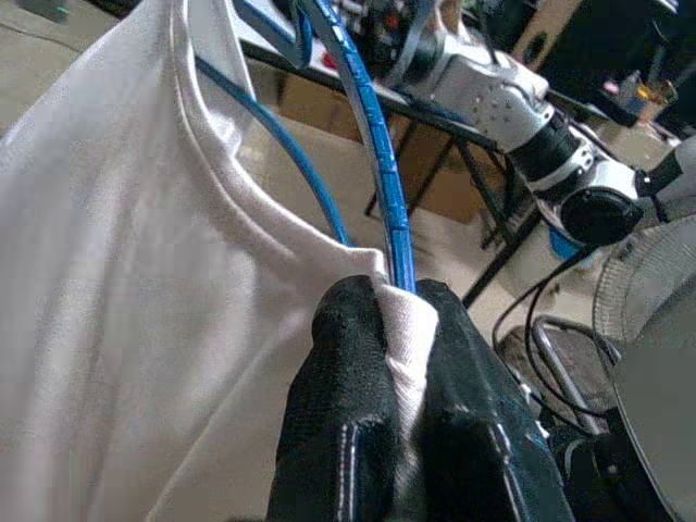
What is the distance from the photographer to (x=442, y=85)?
0.376m

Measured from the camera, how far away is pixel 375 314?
0.072 meters

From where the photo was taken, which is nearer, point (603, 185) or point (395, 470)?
point (395, 470)

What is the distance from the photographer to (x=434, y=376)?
0.212 ft

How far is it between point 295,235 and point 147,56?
0.508 ft

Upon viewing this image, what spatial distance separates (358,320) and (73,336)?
21.3 centimetres

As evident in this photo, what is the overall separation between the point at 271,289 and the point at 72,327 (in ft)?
0.554

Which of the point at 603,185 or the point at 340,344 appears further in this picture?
the point at 603,185

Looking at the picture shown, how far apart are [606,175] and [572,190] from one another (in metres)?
0.028

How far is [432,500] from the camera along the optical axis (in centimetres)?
6.2

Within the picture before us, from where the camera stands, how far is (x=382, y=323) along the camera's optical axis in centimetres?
7.1

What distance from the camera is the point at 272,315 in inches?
4.35

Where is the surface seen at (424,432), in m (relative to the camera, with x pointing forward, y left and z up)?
(0.062, -0.010, -0.023)

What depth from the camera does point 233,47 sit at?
197 mm

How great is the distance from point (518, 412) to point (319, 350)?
2.9 cm

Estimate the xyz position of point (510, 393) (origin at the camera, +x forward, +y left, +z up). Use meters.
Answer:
(0.063, -0.023, -0.018)

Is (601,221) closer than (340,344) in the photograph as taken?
No

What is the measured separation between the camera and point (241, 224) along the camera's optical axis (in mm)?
127

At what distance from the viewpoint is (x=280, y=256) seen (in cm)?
10.9

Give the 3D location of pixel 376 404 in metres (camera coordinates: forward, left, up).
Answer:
(0.058, -0.003, -0.018)
